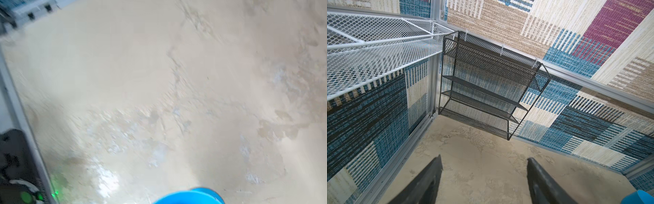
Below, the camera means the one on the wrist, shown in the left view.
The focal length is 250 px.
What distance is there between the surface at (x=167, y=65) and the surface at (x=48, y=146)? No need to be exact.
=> 201 millimeters.
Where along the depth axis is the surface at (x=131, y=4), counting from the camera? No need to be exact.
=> 433 millimeters.
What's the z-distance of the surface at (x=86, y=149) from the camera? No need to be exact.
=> 383 millimeters.
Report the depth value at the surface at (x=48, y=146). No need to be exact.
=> 397 millimeters.
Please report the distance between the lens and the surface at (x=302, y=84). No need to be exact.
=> 337 millimeters.
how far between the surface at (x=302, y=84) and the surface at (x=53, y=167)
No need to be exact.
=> 374 millimeters.
